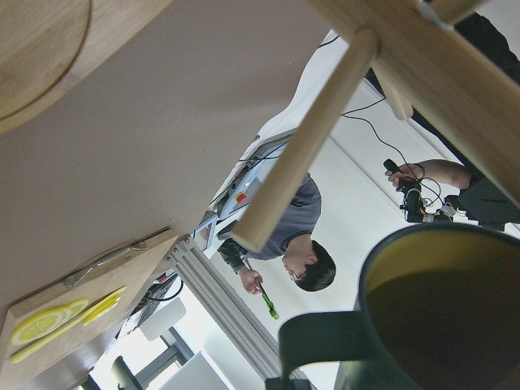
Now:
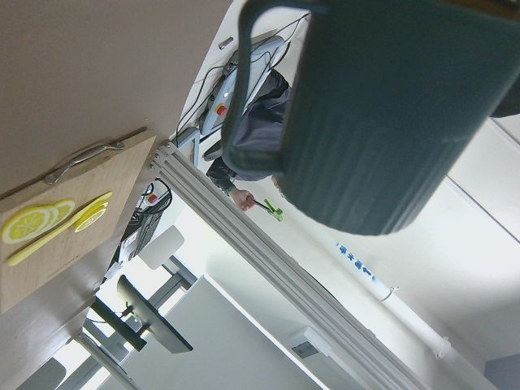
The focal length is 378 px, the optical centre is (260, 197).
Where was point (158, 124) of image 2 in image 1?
[182, 223]
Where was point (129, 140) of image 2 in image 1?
[152, 239]
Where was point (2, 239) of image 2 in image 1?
[11, 341]
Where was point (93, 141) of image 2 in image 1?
[118, 244]
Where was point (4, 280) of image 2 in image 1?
[2, 375]
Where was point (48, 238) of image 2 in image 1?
[55, 334]
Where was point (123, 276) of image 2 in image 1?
[119, 357]
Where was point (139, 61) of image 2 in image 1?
[174, 176]
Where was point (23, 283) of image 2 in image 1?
[21, 375]
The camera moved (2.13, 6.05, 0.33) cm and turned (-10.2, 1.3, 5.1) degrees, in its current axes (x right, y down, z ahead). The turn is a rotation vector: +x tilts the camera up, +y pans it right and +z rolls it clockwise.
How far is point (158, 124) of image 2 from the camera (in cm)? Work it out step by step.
Same point in image 1: (182, 223)
Lens distortion: small
Without the rotation = (182, 223) rotated by (10.2, -1.3, -5.1) degrees = (172, 163)
Shift in y = 163 - 124 = 39 px
Pixels from centre = 163 - 197 = -34 px
Depth = (focal length * move down - pixels from centre * move ahead) / shift = (378 * 6.05 - (-34) * 0.33) / 39 = (2286.9 - (-11.22)) / 39 = 2298.12 / 39 = 58.9 cm
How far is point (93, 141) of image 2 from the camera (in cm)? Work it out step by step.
Same point in image 1: (118, 244)
Lens distortion: small
Without the rotation = (118, 244) rotated by (10.2, -1.3, -5.1) degrees = (111, 189)
Shift in y = 189 - 141 = 48 px
Pixels from centre = 189 - 197 = -8 px
Depth = (focal length * move down - pixels from centre * move ahead) / shift = (378 * 6.05 - (-8) * 0.33) / 48 = (2286.9 - (-2.64)) / 48 = 2289.54 / 48 = 47.7 cm
